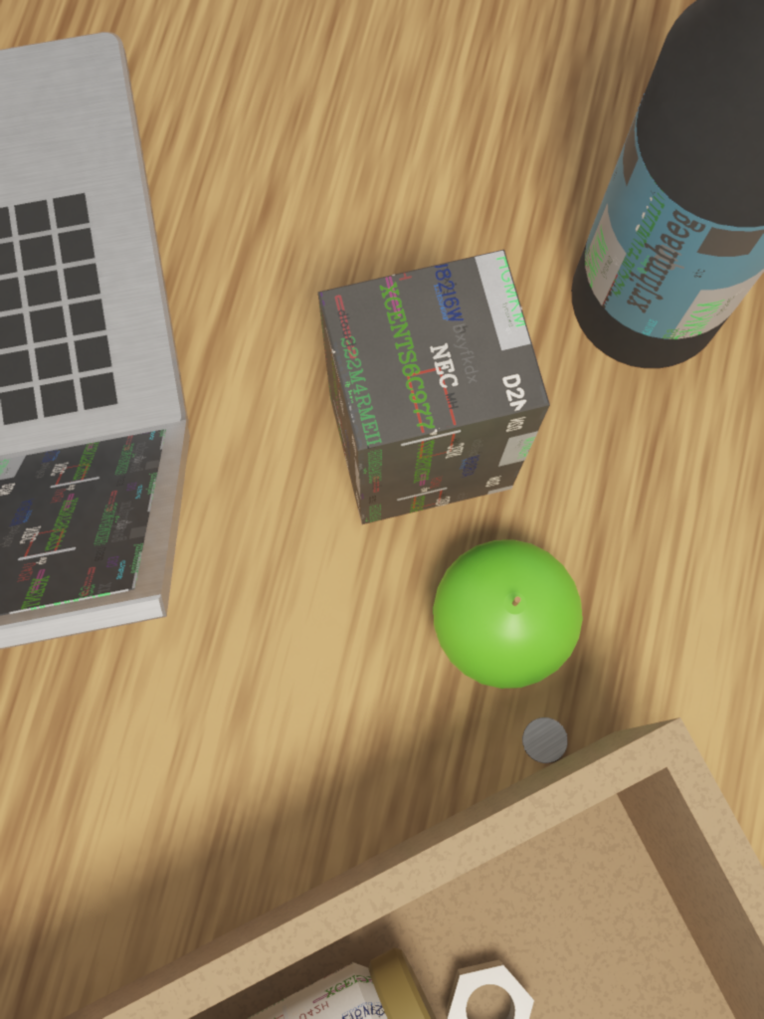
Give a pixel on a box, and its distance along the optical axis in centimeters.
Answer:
(432, 384), 43.7 centimeters

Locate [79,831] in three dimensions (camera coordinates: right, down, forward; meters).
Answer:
(-0.135, 0.143, 0.524)

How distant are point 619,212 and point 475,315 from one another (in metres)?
0.08

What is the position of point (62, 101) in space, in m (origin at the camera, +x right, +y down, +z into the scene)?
(-0.161, -0.205, 0.593)

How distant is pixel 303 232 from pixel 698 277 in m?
0.21

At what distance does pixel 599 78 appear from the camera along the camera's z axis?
611 millimetres

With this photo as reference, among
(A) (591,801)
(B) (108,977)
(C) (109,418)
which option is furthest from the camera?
(C) (109,418)

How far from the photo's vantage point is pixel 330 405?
1.869 feet

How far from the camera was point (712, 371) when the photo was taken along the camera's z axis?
0.57 m

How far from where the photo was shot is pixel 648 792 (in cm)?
46.3

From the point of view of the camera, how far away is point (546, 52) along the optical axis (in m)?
0.61

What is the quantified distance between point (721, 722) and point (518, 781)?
3.82 inches

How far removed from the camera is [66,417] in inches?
21.86

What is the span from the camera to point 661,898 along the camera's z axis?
0.52 meters

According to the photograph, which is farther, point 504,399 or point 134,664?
point 134,664

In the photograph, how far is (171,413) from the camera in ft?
1.82

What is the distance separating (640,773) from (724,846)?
0.04 metres

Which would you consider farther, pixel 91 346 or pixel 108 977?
pixel 91 346
